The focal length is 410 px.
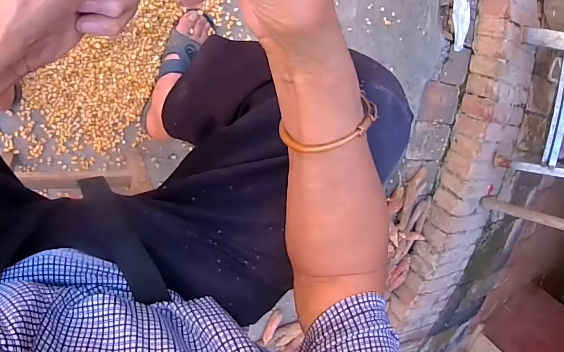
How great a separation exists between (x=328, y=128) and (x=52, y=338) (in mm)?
233

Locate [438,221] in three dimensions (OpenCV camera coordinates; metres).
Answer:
(0.492, 0.158, 1.186)

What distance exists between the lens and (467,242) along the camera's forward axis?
1247 mm

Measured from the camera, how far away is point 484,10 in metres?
1.00

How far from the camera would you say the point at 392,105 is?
33.7 cm

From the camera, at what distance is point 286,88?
0.25 metres

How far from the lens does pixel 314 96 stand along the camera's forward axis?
234mm

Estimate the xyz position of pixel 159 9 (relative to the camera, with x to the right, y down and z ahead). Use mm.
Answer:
(-204, -285, 628)

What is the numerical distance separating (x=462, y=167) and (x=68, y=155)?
103.6cm

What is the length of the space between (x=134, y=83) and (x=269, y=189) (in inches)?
17.20

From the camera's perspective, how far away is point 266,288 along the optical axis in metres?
0.40

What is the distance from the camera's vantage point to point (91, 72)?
2.073ft

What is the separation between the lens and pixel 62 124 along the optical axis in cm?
64.9

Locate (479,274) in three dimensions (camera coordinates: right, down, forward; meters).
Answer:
(0.781, 0.408, 1.403)

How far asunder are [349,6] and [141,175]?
22.00 inches

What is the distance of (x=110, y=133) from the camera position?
2.293 ft

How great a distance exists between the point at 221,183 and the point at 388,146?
163 millimetres
